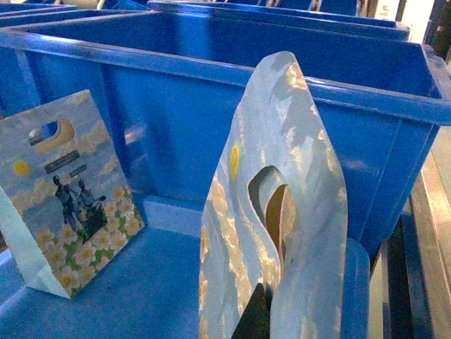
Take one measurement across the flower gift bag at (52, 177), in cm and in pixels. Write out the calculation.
True size ≈ 15.4 cm
Opposite edges: (26, 111), (92, 278)
Apparent size = √((92 − 26)² + (278 − 111)²) = 180 px
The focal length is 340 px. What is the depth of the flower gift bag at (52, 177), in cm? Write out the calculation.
Depth = focal length × true size / apparent size = 340 × 15.4 / 180 = 29.1 cm
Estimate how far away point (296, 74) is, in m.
0.087
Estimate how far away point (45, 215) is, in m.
0.277
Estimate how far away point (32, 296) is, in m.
0.309
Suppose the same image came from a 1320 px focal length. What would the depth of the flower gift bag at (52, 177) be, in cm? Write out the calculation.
Depth = focal length × true size / apparent size = 1320 × 15.4 / 180 = 112.9 cm
